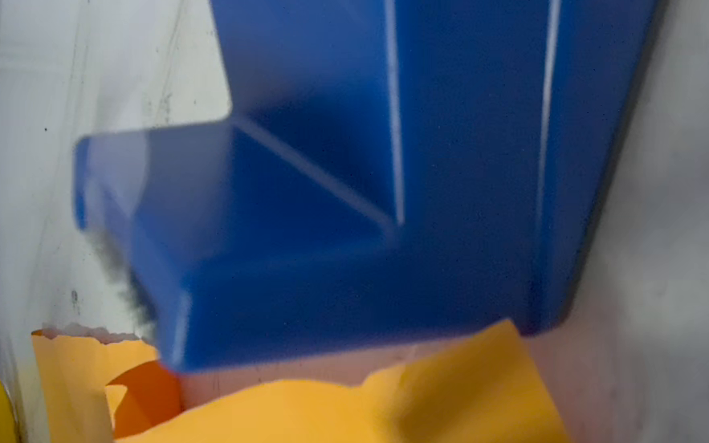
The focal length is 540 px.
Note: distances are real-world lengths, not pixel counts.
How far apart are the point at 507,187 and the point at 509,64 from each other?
0.016m

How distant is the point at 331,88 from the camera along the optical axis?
7.1cm

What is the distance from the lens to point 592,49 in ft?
0.222

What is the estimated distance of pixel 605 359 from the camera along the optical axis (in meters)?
0.091

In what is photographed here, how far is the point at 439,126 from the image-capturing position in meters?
0.063

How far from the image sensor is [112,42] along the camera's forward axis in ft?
1.034

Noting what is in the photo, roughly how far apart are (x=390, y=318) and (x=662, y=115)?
0.173 feet

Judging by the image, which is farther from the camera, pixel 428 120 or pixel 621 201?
pixel 621 201

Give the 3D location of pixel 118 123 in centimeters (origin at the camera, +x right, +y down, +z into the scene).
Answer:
(-11.6, -4.8, 31.4)

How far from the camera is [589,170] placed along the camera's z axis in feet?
0.255

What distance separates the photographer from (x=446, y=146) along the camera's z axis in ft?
0.213

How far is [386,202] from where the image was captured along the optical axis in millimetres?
68

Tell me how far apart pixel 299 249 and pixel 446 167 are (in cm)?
2.0

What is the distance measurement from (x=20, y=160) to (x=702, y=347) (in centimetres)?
58.7

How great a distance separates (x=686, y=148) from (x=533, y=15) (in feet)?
0.117

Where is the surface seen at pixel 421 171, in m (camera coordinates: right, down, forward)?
(0.008, -0.006, 0.065)

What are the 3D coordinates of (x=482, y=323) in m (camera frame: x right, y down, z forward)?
(0.021, 0.015, 0.084)

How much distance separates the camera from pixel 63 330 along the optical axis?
1.488 ft

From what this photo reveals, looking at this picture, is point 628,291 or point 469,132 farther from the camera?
point 628,291

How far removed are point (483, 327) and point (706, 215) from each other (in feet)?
0.127
